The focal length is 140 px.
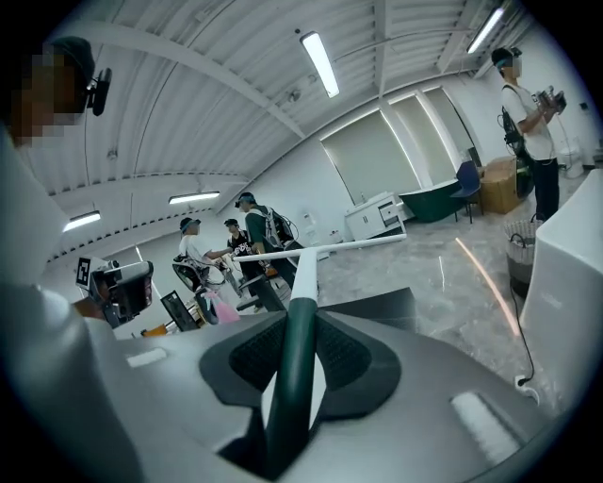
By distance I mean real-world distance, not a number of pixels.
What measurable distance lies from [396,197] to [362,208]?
3.374ft

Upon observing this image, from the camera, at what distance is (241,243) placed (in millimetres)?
2408

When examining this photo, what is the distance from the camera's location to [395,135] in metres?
2.283

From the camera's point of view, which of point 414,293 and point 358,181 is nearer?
point 414,293

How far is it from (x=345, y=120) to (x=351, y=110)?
0.913 feet

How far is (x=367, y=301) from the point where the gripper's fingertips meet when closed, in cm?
32.4

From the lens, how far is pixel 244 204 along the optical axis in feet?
5.593

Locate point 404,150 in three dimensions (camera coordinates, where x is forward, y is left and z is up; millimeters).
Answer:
(2299, -2155, 1880)

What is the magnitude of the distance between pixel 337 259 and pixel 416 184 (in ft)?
7.880

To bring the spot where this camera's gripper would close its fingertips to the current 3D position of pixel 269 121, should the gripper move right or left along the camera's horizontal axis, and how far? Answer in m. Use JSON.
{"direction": "left", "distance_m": 0.543}

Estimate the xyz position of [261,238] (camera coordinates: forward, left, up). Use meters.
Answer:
(1.637, 0.475, 0.023)

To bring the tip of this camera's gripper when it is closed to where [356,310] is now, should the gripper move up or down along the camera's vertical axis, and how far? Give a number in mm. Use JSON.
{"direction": "down", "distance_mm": 132}

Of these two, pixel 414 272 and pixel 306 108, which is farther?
pixel 306 108

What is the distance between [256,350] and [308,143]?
361.8cm

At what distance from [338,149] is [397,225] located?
2.028m

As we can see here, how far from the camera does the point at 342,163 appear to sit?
2.854 m

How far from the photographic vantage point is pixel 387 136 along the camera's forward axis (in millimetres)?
2345

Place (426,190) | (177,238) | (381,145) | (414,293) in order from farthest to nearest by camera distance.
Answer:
(177,238), (381,145), (426,190), (414,293)

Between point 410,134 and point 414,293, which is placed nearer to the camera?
point 414,293

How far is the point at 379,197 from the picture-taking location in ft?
7.840

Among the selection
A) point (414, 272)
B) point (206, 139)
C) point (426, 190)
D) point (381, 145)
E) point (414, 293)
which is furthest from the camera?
point (381, 145)

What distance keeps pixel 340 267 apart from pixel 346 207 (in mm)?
1421

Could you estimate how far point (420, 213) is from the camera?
2114 millimetres

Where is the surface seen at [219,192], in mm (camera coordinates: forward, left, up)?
(2860, 1867, 1066)

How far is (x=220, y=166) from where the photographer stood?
2.515 m

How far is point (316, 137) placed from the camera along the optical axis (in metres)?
2.788

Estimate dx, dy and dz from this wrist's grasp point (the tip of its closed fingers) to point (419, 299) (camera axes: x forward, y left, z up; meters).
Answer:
(0.853, -1.018, -0.456)
